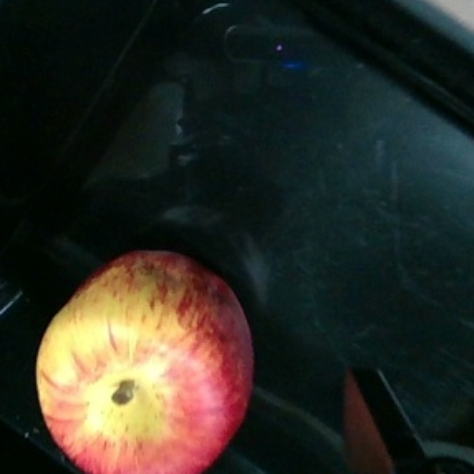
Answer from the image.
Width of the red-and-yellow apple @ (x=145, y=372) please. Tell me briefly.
The red-and-yellow apple @ (x=145, y=372) measures 6.7 centimetres across.
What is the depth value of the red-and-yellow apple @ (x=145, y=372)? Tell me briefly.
The red-and-yellow apple @ (x=145, y=372) appears at a camera distance of 19.1 centimetres.
